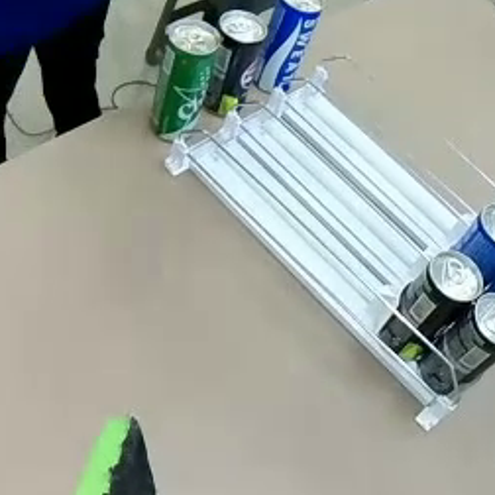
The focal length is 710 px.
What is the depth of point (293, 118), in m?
0.83
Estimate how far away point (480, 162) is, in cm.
89.8
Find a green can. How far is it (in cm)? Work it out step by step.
Pixel: (191, 38)
Edges: (160, 74), (206, 84)
Size in pixels = sqrt((206 - 160)**2 + (84 - 74)**2) = 47 px
True size ~ 4.7 cm
Distance = focal length * true size / size in pixels = 710 * 4.7 / 47 = 71.0 cm
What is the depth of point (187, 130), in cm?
75.6
